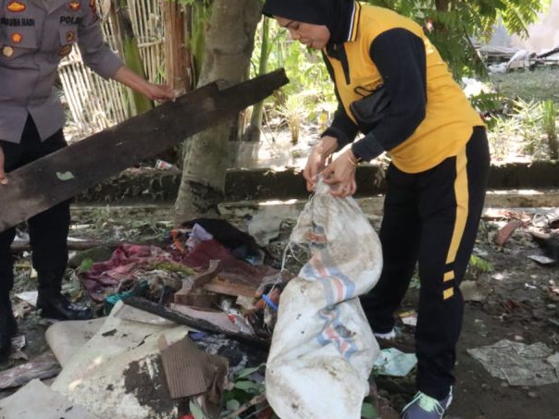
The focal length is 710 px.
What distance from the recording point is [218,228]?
4375mm

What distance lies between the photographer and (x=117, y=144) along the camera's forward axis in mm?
3410

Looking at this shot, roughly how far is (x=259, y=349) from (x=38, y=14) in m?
1.78

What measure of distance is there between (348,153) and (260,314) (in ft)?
3.89

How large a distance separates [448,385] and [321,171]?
1.00m

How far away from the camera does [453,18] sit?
3.88 meters

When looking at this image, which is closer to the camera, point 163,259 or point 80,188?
point 80,188

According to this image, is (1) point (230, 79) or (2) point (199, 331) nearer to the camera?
(2) point (199, 331)

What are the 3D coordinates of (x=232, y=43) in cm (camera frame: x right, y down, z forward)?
(-26, -91, 384)

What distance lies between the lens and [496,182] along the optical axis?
637cm

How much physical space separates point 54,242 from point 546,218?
3.90 m

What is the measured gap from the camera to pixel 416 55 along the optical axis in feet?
8.40

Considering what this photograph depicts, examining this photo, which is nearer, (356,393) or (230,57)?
(356,393)

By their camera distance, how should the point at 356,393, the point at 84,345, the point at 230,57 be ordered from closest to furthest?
the point at 356,393 < the point at 84,345 < the point at 230,57

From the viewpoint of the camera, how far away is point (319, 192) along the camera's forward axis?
2.81 meters

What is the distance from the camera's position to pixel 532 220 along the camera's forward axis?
568cm

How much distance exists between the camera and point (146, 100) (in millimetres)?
6332

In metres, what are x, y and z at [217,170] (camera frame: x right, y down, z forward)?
(-0.38, -0.24, 4.42)

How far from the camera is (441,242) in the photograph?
274cm

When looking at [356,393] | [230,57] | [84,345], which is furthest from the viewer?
[230,57]

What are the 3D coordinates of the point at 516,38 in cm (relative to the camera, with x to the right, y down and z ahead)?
(556, -402, 1674)

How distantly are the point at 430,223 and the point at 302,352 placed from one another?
71 centimetres

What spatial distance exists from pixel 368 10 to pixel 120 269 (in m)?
2.26
